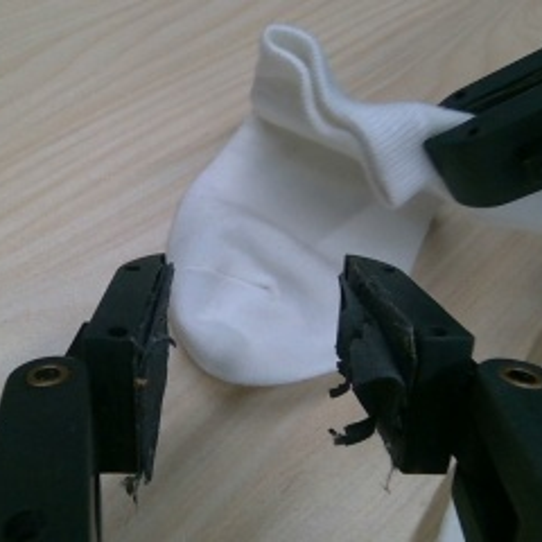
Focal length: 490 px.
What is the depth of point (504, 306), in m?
0.17
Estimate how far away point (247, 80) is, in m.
0.21
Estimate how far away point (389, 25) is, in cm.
25.2
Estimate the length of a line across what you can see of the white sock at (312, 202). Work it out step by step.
Real span ≈ 8.1 cm
Edges: (226, 378), (361, 102)
Apparent span = sqrt((361 - 226)^2 + (378 - 102)^2) = 307 px
